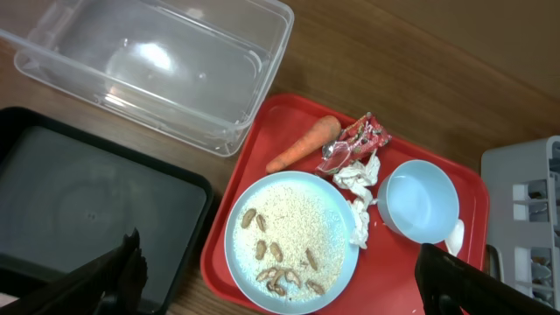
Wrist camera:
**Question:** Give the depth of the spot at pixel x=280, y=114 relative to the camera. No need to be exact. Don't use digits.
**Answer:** forty-four centimetres

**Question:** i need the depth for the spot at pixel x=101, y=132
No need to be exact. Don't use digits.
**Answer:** thirty-eight centimetres

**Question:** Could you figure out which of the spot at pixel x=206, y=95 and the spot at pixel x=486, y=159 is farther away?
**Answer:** the spot at pixel x=486, y=159

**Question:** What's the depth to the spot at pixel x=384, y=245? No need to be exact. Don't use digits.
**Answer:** forty-two centimetres

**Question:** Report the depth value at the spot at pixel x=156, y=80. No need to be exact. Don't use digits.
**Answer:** forty-one centimetres

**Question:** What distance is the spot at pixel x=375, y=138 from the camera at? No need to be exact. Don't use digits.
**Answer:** forty-four centimetres

